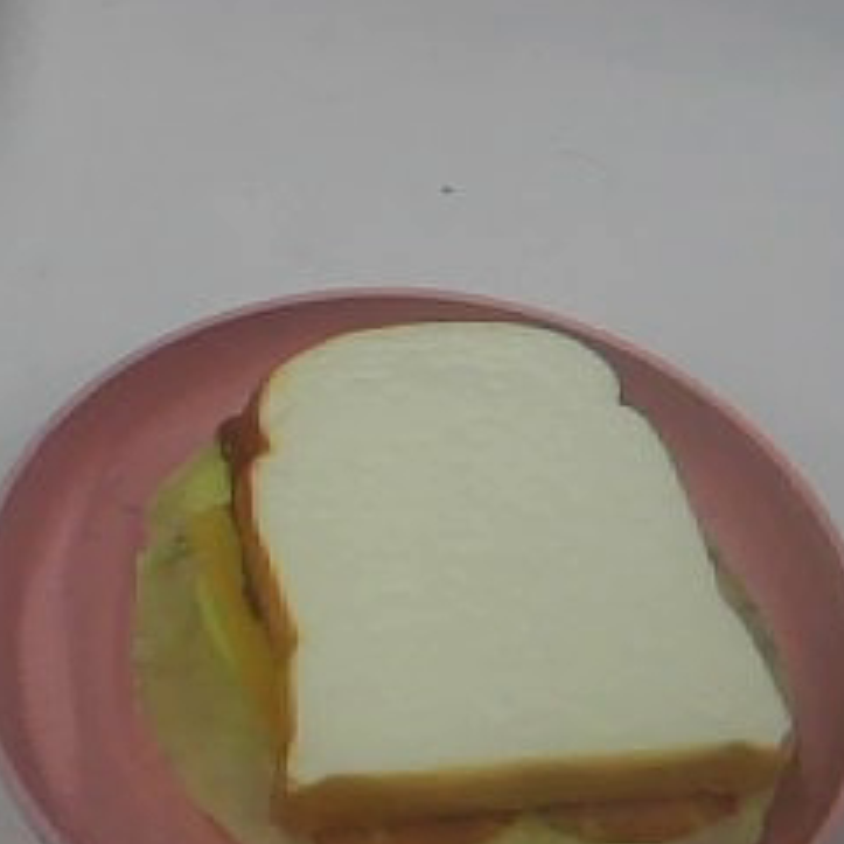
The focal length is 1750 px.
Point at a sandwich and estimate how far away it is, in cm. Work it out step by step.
Pixel: (460, 681)
Edge pixels: (187, 790), (694, 526)
Apparent span = √((694 - 187)² + (790 - 526)²) = 572 px
Actual span ≈ 12.9 cm
Distance from the camera = focal length · actual span / apparent span = 1750 · 12.9 / 572 = 39.5 cm
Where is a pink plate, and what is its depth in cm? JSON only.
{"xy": [54, 569], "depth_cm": 43.6}
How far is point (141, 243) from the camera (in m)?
0.53
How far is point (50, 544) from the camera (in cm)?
43.8
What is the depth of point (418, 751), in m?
0.36
